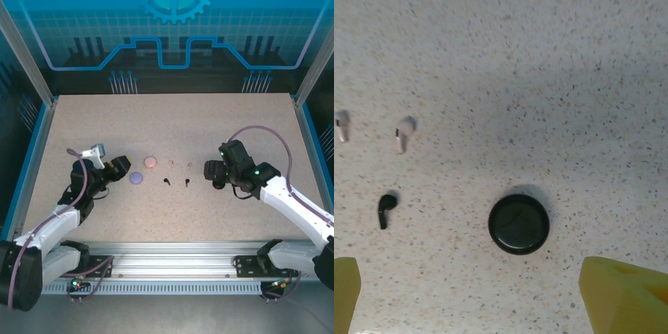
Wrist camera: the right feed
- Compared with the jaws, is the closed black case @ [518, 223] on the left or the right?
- right
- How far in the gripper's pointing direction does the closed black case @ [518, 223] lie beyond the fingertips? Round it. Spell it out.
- four inches
